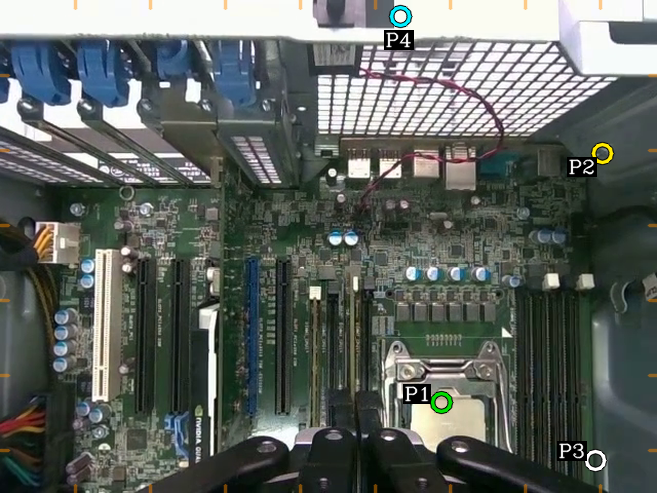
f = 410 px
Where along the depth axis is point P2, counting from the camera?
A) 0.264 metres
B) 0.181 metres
B)
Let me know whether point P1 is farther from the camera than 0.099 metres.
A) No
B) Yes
B)
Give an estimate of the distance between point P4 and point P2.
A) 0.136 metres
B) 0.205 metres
A)
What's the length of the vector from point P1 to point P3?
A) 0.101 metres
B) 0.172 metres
A)
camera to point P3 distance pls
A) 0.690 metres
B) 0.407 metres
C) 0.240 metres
C)
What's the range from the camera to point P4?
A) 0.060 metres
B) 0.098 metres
B)
